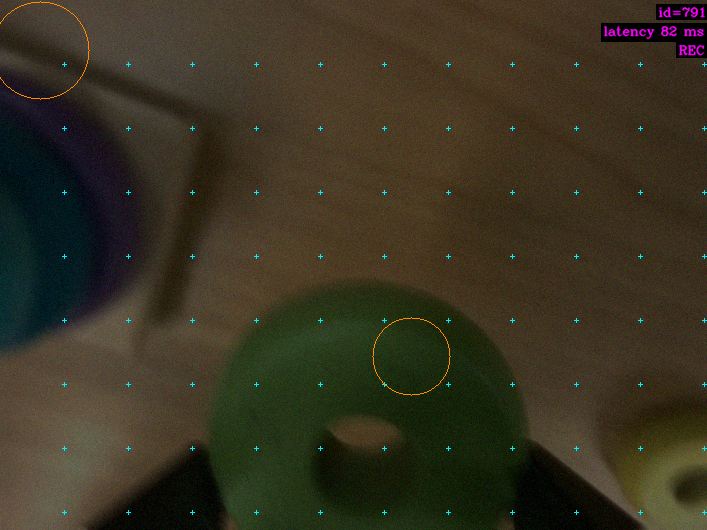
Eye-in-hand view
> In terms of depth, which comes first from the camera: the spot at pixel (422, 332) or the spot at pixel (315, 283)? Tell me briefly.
The spot at pixel (422, 332) is nearer the lens.
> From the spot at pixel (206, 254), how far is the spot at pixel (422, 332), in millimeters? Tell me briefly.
Roughly 130 mm in a straight line.
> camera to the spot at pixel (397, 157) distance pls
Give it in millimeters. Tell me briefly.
It's about 173 mm away.
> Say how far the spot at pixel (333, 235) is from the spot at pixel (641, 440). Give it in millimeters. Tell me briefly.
The distance is about 145 mm.
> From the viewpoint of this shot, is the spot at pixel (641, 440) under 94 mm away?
Nope.
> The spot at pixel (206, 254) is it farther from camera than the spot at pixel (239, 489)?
Yep.
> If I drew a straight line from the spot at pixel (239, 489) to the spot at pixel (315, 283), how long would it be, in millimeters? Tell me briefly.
Straight line: 111 mm.
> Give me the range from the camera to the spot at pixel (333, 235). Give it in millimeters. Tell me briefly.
Its depth is about 182 mm.
